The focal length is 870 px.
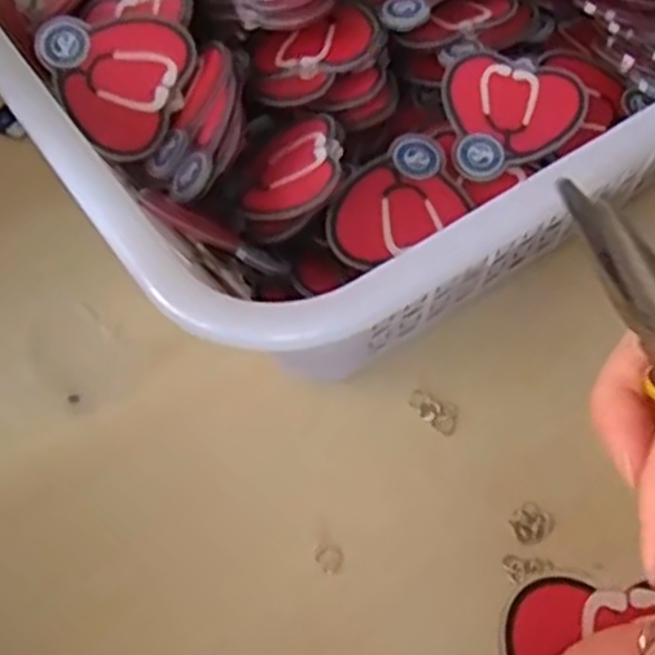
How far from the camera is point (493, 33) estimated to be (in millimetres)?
339

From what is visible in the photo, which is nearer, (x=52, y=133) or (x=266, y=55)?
(x=52, y=133)

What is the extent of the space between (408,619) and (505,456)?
62mm

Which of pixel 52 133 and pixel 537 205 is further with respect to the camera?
pixel 52 133

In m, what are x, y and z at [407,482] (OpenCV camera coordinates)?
(0.028, 0.052, 0.296)

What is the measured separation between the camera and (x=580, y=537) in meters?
0.276

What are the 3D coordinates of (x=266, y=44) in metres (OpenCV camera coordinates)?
(-0.022, -0.108, 0.336)

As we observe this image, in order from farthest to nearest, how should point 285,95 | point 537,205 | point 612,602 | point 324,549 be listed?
point 285,95, point 324,549, point 537,205, point 612,602

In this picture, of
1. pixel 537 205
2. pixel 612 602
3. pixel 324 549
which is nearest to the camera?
pixel 612 602

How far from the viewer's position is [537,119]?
312 mm

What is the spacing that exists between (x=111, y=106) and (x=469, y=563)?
0.652 ft

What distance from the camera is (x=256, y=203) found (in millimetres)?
303

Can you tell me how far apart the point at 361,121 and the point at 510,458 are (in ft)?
0.443

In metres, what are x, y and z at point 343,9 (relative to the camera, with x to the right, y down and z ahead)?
(0.007, -0.124, 0.338)

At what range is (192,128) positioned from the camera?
1.032 feet

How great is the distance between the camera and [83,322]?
343 mm

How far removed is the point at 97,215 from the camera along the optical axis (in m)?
0.270

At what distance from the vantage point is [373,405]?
31.2 cm

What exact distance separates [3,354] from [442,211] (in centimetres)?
16.9

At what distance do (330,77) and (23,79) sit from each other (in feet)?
0.345

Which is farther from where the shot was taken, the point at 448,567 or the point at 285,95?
the point at 285,95

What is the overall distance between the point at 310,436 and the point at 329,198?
8.2cm

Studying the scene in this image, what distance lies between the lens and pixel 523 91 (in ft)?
1.038
